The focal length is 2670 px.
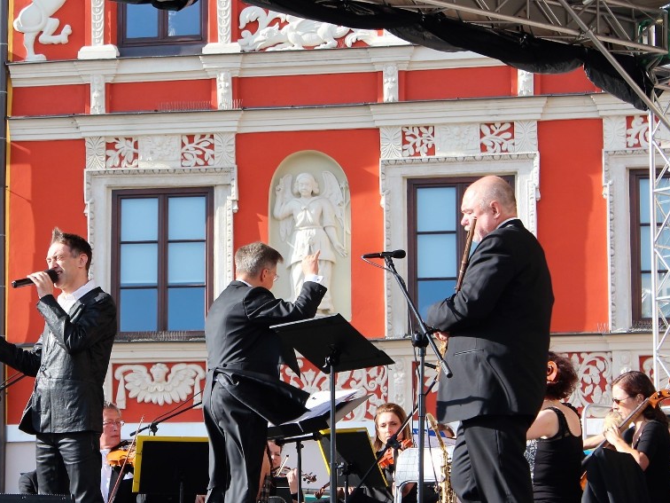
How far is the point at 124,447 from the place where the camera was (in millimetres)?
19493

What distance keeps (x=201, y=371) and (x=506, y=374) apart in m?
16.7

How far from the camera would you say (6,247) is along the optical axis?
29.7 m

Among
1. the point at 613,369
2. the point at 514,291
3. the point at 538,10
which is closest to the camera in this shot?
the point at 514,291

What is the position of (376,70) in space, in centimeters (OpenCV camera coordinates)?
(45, -199, 2938)

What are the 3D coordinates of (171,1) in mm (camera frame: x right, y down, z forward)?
(-1043, -1595, 17011)

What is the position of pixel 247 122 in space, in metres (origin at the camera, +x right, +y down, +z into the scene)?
(-0.97, -1.43, 29.57)

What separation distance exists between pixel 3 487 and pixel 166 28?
18.4 ft

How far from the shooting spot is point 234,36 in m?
29.8

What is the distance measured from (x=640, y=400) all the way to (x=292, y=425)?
7.66 feet

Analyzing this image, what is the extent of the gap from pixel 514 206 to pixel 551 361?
5.40ft

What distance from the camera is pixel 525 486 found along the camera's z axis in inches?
482

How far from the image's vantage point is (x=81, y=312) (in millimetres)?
14986

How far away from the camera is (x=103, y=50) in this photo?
30.0 metres

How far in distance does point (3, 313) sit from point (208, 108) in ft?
10.5

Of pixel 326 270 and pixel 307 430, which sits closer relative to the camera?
pixel 307 430

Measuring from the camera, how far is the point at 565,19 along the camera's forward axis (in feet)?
69.6

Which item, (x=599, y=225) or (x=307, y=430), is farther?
(x=599, y=225)

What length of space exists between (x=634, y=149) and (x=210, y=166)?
15.4 ft

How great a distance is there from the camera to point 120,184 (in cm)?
2966

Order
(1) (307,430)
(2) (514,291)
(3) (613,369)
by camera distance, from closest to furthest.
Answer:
1. (2) (514,291)
2. (1) (307,430)
3. (3) (613,369)

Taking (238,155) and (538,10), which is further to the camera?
(238,155)

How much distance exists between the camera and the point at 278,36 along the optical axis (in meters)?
29.6
